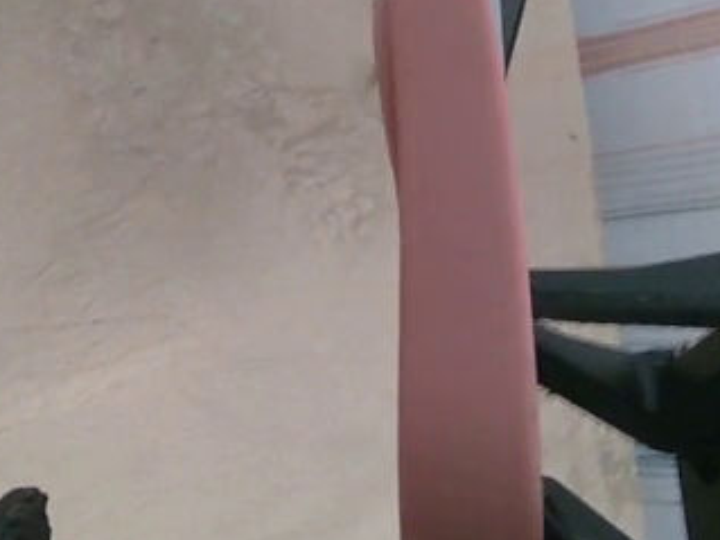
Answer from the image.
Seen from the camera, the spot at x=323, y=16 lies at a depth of 13.7 in.
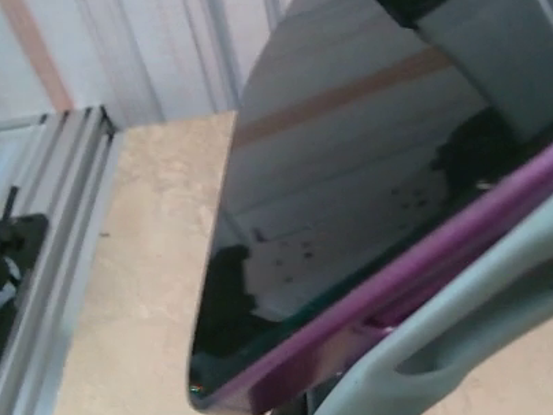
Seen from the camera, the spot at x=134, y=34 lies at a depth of 27.0 in.
